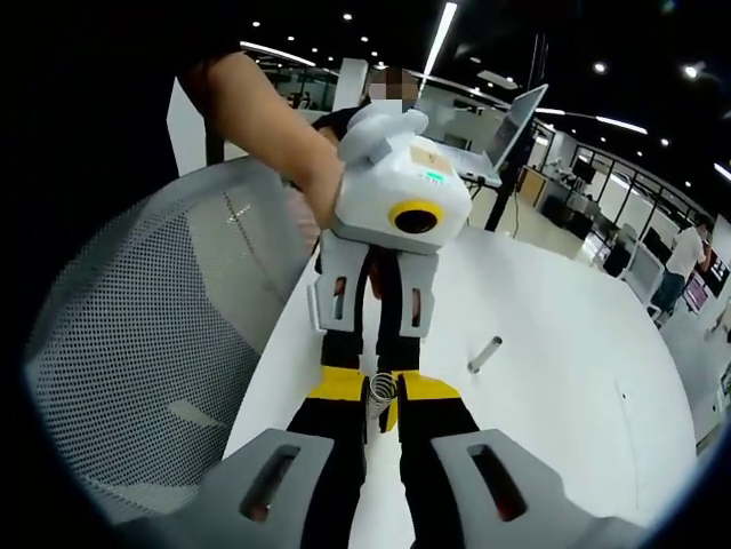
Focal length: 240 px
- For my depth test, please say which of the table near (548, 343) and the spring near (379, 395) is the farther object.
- Looks like the table.
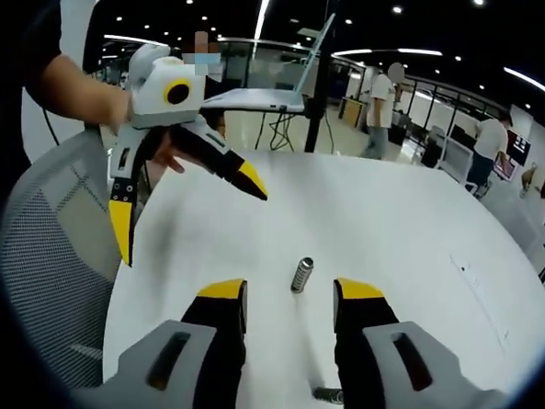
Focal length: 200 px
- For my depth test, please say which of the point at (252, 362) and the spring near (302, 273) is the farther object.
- Looks like the spring near (302, 273).
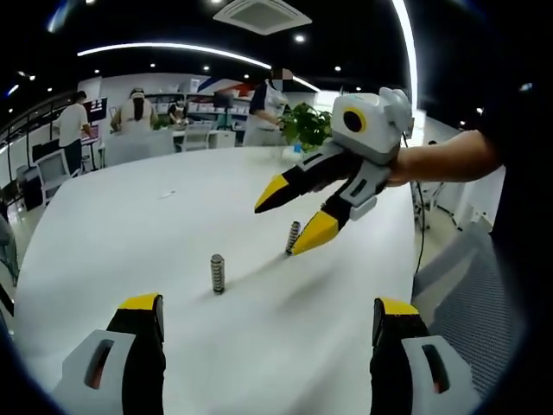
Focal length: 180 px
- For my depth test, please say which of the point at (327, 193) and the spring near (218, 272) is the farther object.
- Looks like the point at (327, 193).
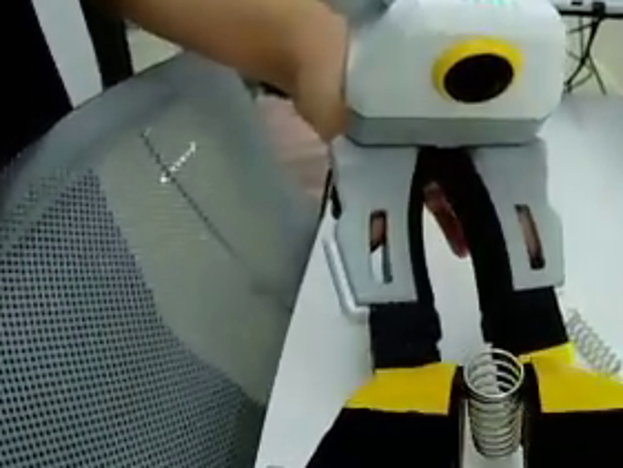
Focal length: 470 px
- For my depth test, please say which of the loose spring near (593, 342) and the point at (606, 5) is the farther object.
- Looks like the point at (606, 5).
